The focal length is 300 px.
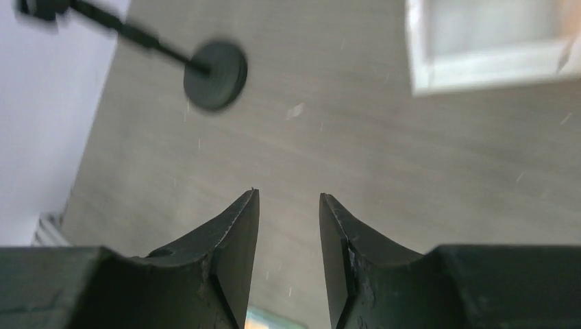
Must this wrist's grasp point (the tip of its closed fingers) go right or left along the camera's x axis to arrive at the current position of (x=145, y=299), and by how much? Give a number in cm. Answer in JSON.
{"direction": "left", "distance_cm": 1.9}

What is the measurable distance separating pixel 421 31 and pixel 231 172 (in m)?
0.270

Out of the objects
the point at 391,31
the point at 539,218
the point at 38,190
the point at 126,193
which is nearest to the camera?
the point at 539,218

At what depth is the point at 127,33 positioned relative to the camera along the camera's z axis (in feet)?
1.020

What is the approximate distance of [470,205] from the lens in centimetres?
26.8

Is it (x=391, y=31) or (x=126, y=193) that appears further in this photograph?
(x=126, y=193)

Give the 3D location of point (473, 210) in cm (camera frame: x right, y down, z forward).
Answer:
(16.4, 4.1, 26.6)

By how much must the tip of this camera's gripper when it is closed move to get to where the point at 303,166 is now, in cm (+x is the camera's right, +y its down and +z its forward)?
(1.7, -1.5, 19.9)

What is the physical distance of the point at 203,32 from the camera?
0.451 m

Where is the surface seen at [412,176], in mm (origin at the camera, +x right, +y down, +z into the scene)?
(119, 11, 293)

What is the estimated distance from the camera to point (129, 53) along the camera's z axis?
536 mm

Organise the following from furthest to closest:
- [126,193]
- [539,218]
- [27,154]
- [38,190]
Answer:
[38,190]
[27,154]
[126,193]
[539,218]

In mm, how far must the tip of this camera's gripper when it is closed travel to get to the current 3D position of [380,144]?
191

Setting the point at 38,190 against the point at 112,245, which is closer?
the point at 112,245

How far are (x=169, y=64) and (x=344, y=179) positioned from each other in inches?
13.78

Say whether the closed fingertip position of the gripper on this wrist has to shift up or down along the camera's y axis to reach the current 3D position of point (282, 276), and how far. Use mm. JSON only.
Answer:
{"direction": "down", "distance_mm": 113}

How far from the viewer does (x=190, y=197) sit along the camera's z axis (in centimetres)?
42.7

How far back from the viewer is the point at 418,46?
25.5cm

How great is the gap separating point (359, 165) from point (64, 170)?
638mm

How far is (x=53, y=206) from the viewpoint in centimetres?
63.8

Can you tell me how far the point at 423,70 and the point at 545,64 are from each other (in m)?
0.088

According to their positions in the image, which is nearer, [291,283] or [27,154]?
[291,283]

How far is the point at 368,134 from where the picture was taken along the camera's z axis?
317mm

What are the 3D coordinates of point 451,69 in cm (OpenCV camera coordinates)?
(13.8, -8.3, 25.5)

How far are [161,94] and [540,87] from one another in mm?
487

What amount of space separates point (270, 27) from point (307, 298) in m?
0.340

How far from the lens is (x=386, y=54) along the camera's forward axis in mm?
317
